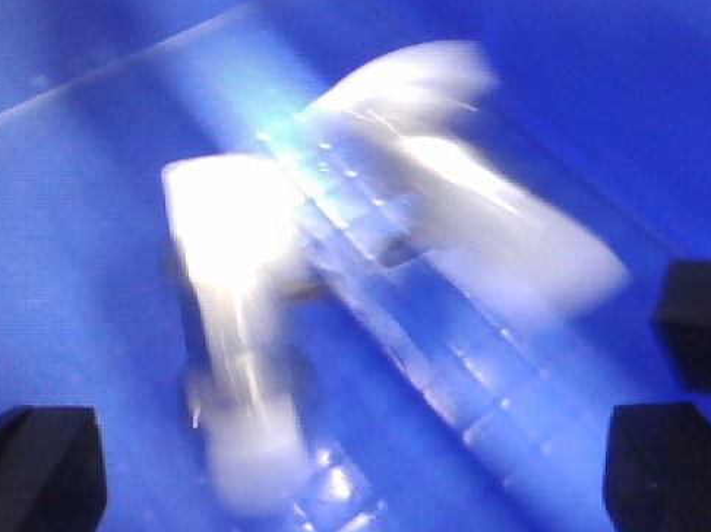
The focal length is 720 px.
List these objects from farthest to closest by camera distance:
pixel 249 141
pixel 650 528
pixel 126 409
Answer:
pixel 249 141 > pixel 126 409 > pixel 650 528

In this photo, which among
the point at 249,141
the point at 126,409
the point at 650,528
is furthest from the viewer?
the point at 249,141

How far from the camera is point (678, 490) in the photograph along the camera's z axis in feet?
0.279

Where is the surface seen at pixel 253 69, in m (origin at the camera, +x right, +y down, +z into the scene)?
(-0.050, -0.097, 0.354)

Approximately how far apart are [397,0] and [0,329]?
0.781 feet

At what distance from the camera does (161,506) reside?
25.6 cm

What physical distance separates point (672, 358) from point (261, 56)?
0.923 ft

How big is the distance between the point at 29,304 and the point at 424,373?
0.158 metres

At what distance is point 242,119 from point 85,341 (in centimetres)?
12.1

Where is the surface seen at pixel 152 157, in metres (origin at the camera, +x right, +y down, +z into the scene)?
(-0.092, -0.049, 0.325)

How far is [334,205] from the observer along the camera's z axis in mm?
350

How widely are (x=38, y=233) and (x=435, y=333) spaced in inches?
6.87

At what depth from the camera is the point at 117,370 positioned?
10.62 inches

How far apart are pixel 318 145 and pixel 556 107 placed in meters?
0.110

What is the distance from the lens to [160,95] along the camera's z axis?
0.355m

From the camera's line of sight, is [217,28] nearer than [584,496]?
No

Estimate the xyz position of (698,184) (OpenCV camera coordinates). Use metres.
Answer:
(0.132, -0.031, 0.282)

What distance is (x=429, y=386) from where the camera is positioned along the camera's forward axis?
0.902 feet

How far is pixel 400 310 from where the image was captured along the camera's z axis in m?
0.299

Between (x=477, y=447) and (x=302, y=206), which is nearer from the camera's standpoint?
(x=477, y=447)

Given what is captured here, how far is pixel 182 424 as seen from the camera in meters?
0.263

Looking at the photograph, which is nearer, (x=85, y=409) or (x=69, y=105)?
(x=85, y=409)

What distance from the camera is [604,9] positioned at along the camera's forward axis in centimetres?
27.4
